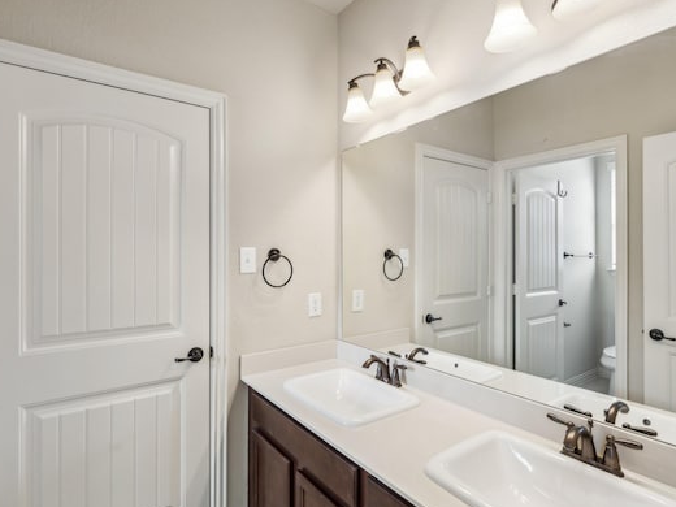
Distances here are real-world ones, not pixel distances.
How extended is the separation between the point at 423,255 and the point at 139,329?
47.4 inches

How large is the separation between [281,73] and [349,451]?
1695 millimetres

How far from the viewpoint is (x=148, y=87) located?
1621 mm

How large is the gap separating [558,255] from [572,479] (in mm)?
641

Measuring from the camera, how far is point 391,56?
5.87 feet

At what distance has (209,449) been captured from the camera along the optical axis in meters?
1.78

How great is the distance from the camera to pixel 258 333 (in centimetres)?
189

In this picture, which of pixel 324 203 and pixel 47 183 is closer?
pixel 47 183

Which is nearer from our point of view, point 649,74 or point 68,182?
point 649,74

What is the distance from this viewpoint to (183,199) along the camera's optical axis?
66.9 inches

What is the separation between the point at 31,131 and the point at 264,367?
129 cm

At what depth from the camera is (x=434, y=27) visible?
1.57m

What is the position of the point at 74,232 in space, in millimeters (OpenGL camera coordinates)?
(-958, 79, -1491)

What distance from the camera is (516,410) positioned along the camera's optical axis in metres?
1.25

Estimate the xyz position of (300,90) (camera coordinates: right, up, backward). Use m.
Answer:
(-0.18, 0.83, -2.01)

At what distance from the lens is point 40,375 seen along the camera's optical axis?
145 cm

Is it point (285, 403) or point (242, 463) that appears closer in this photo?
point (285, 403)

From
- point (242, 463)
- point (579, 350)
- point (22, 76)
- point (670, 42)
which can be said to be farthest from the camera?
point (242, 463)

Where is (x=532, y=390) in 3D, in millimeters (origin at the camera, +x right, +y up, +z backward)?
(634, -446, -1259)

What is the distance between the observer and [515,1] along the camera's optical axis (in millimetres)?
1171

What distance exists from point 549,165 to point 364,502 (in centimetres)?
117

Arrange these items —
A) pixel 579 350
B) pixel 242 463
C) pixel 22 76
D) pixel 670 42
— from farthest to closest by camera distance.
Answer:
pixel 242 463 → pixel 22 76 → pixel 579 350 → pixel 670 42

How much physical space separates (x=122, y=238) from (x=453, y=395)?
1.40 metres
